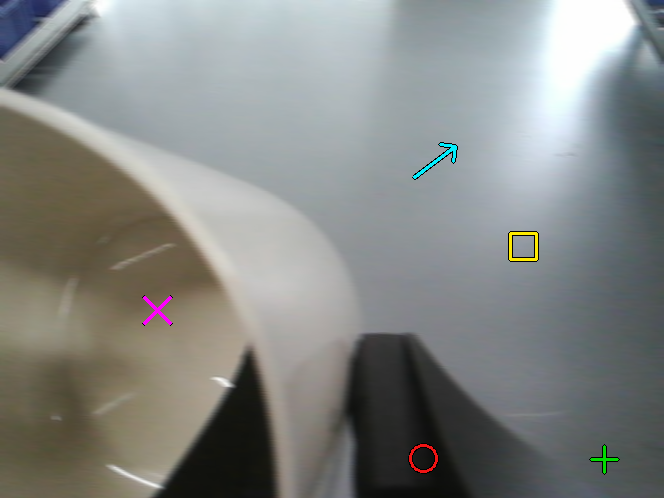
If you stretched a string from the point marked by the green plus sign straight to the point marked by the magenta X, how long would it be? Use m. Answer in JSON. {"result_m": 1.13}
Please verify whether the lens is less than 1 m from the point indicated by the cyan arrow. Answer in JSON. {"result": false}
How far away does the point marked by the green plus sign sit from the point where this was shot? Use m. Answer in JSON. {"result_m": 1.03}
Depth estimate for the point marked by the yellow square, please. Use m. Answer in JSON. {"result_m": 1.41}
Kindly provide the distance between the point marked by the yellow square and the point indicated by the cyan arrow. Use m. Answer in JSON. {"result_m": 0.46}
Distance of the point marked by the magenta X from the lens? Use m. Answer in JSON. {"result_m": 0.16}
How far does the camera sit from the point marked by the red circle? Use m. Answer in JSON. {"result_m": 0.08}
